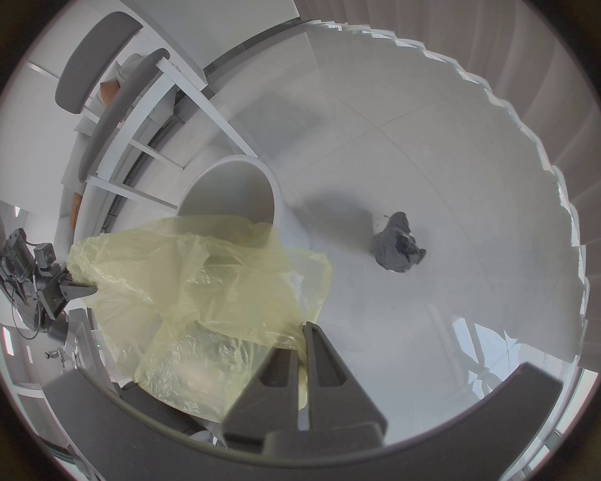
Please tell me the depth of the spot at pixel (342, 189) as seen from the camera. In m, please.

0.419m

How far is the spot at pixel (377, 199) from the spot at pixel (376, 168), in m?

0.092m

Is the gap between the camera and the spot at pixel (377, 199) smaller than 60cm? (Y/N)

Y

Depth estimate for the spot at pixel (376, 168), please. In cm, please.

39.7cm

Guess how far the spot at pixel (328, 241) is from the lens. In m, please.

0.409m

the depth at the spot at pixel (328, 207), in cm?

42.4cm

